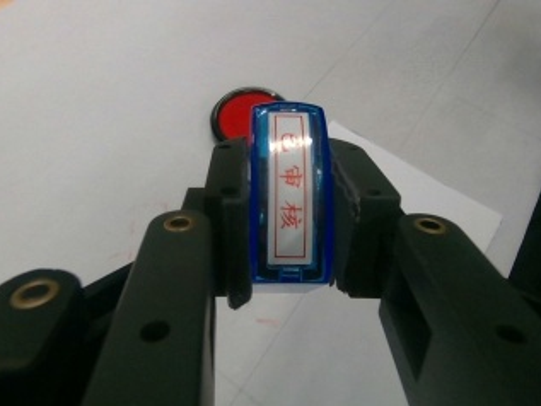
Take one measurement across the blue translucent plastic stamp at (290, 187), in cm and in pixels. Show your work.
Actual size: about 5.2 cm
Edges: (290, 102), (292, 282)
Size in pixels = sqrt((292 - 290)^2 + (282 - 102)^2) = 180 px
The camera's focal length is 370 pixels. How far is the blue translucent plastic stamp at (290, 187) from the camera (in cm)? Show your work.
Depth = focal length * actual size / size in pixels = 370 * 5.2 / 180 = 10.7 cm
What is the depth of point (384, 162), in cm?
29.4
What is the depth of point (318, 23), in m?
0.372
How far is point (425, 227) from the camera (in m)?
0.081
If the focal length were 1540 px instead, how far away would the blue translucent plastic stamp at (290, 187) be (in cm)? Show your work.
Depth = focal length * actual size / size in pixels = 1540 * 5.2 / 180 = 44.5 cm
